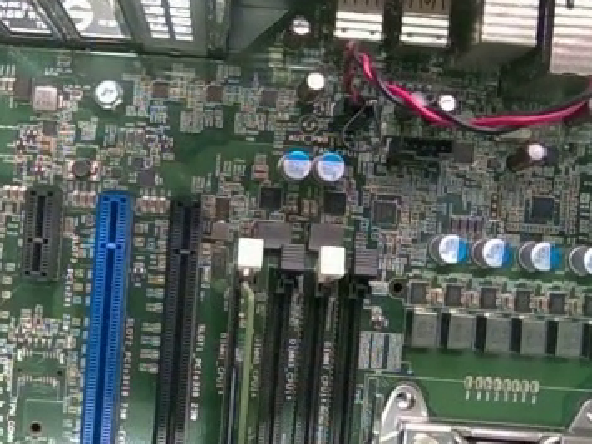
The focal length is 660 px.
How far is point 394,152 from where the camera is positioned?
200 mm

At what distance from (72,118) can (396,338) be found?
0.116 metres

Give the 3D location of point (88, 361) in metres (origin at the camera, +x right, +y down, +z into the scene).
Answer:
(-0.059, 0.040, 0.181)

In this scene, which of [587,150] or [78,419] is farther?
[587,150]

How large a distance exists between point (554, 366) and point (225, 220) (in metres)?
0.107

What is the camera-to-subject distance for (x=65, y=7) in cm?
16.0

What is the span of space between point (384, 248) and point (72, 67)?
0.107 m

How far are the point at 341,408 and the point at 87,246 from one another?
8.9 centimetres

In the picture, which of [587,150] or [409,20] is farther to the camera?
[587,150]

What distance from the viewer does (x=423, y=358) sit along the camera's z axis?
0.199 metres

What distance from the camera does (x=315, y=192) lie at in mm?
197

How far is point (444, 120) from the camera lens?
0.364 feet

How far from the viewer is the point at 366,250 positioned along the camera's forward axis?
18.1 centimetres

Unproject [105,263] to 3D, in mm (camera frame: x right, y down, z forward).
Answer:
(-54, 12, 181)

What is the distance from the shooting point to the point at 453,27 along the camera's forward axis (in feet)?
0.628

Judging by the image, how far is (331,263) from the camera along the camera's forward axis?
0.580ft

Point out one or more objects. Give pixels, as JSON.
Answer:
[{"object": "ram", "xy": [241, 399]}]
